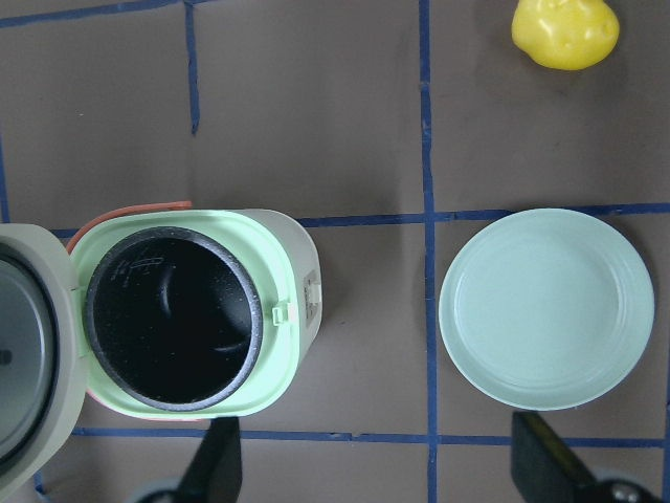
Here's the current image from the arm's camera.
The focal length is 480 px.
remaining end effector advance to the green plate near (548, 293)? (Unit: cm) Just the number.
32.3
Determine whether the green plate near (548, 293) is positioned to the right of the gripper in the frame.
Yes
